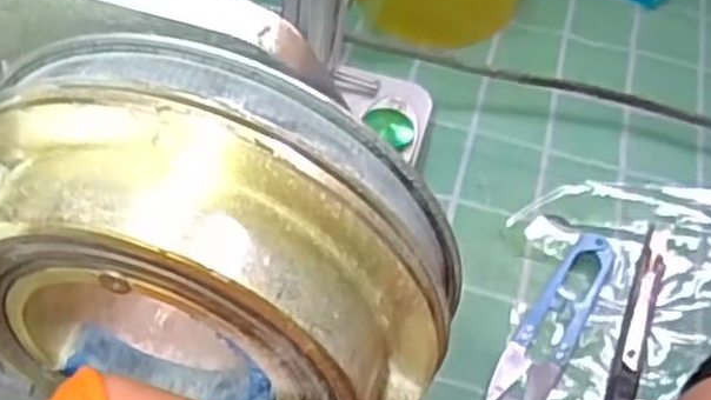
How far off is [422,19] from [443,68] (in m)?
0.046

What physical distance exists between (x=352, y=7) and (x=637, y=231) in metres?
0.210

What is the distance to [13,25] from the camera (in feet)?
0.600

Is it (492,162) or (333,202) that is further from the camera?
(492,162)

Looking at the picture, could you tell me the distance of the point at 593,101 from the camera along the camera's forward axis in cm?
46.5

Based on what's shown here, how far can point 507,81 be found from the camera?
18.16 inches

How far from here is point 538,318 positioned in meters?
0.381

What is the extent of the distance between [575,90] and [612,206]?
0.072 m

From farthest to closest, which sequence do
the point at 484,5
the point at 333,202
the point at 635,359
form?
the point at 484,5 → the point at 635,359 → the point at 333,202

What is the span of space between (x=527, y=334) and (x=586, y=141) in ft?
0.424

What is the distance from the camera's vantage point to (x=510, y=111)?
464mm

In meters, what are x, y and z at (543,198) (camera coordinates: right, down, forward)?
(0.091, -0.001, 0.426)

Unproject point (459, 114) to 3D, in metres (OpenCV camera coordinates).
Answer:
(0.055, -0.045, 0.458)

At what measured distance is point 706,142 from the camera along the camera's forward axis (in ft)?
1.519

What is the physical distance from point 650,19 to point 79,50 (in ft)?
1.408

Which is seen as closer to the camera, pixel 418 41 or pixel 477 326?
pixel 477 326

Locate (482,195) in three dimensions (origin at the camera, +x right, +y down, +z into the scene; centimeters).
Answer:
(6.2, -0.2, 42.9)

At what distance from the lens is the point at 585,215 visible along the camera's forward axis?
0.425m

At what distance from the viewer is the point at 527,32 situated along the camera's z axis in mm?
509

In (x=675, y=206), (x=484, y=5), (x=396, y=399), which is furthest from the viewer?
(x=484, y=5)

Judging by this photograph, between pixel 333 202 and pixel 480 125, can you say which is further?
pixel 480 125

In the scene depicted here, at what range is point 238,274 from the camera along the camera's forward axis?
15.6cm

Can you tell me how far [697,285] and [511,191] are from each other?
94 mm
